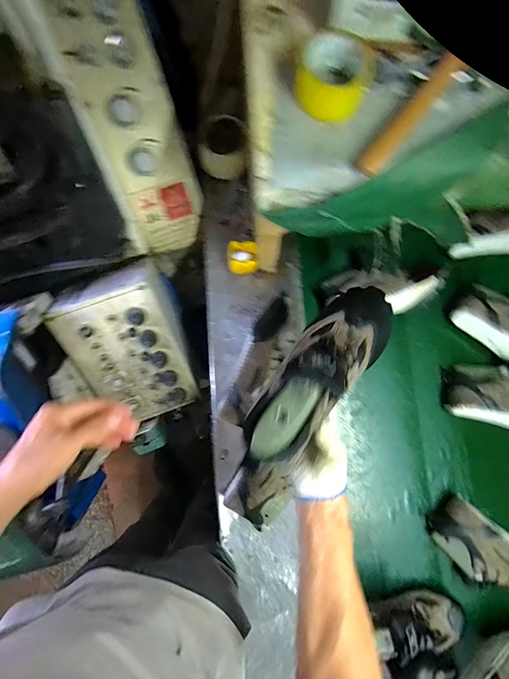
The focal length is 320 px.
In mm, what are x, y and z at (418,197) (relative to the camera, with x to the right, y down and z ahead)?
(246, -214, 477)

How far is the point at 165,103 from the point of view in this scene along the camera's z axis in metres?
0.712

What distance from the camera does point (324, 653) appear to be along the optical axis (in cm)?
34.3

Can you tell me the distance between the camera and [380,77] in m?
0.450

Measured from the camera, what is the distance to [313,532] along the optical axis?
0.413 meters

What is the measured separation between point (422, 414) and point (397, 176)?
544mm

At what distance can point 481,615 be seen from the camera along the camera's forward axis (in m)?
0.692

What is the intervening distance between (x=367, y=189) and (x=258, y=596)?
79.0 centimetres

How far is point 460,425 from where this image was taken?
743mm

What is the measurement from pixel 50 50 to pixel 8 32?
0.232ft

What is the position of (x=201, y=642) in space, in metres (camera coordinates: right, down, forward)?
(-0.067, 0.382, 0.401)

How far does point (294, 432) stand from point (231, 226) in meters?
0.583

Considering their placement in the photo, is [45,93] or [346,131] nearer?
[346,131]

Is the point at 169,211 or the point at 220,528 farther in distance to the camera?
the point at 169,211

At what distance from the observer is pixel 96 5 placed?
601 millimetres

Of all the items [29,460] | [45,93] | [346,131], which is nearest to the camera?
[29,460]

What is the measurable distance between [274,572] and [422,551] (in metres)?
0.335

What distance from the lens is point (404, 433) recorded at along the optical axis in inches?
29.54

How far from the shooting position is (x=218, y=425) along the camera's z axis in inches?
27.85

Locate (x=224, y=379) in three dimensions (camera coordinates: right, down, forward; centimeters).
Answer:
(-7.1, 9.3, 73.9)

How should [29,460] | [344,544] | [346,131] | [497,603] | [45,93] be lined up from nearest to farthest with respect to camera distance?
[29,460] < [344,544] < [346,131] < [45,93] < [497,603]

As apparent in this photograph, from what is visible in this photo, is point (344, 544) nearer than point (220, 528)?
Yes

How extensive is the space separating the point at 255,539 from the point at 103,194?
0.849 m
